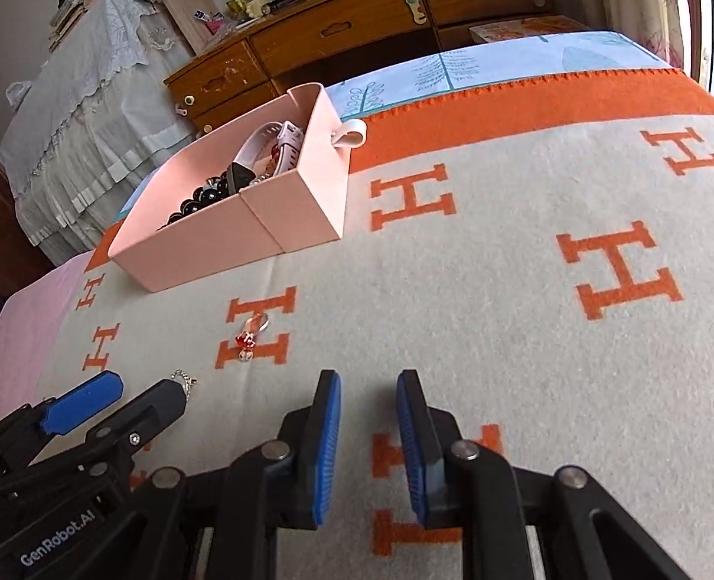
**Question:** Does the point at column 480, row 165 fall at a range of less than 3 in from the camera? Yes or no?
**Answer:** no

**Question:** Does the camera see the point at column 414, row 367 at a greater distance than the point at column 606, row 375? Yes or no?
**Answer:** yes

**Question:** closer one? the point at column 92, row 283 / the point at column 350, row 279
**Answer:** the point at column 350, row 279

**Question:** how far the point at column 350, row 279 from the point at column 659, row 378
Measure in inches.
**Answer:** approx. 5.6 in

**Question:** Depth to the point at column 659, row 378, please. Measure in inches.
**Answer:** approx. 3.5 in

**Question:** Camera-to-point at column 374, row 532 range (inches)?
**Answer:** approx. 4.0 in

